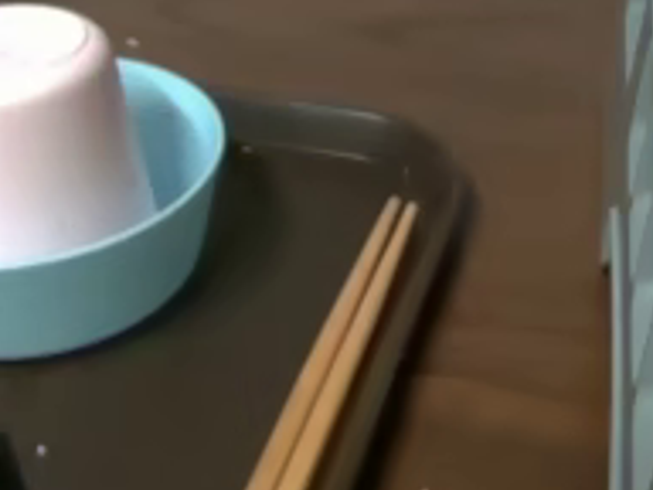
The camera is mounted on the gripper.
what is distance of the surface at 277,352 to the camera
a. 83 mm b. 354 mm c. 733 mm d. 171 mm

b

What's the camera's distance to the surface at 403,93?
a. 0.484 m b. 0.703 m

a

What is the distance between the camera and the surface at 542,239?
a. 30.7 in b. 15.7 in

b

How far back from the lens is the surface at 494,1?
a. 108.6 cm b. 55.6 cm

b

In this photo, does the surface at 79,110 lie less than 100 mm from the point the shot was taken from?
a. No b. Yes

a

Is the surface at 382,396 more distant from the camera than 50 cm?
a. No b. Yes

a

